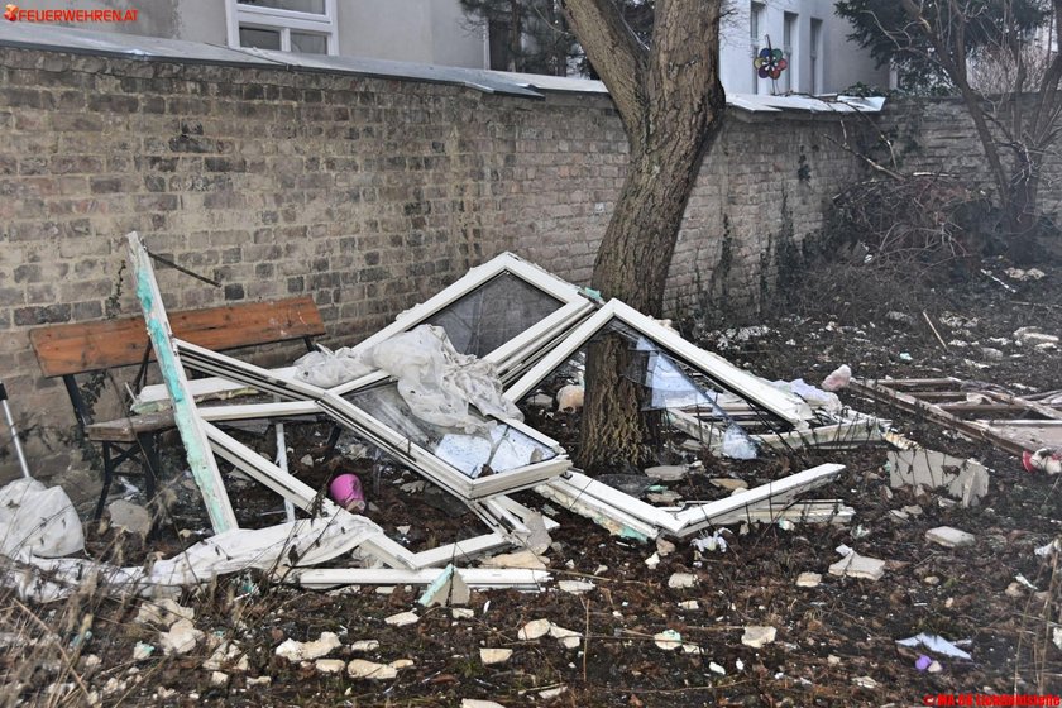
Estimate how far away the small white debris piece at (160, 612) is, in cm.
380.9
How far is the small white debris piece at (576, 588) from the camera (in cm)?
424.2
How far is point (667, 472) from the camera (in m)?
5.531
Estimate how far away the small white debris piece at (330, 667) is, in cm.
354.5
